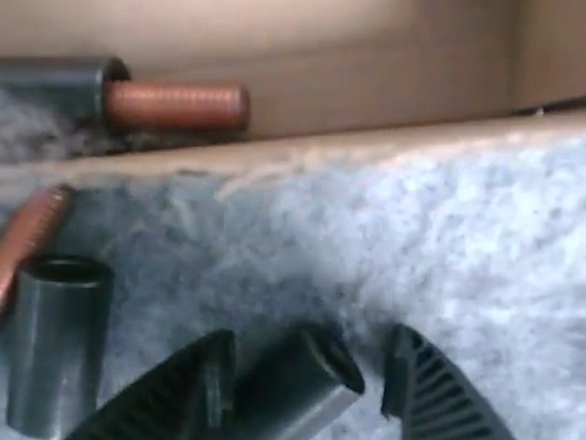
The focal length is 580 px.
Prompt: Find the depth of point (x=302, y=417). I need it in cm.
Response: approximately 11.5 cm

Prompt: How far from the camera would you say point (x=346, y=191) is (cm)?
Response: approximately 12.1 cm

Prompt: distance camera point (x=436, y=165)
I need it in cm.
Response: approximately 11.8 cm

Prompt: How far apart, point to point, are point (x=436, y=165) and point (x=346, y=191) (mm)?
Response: approximately 18 mm

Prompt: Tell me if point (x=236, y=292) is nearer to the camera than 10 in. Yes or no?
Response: yes

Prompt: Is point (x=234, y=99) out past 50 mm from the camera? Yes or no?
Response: yes

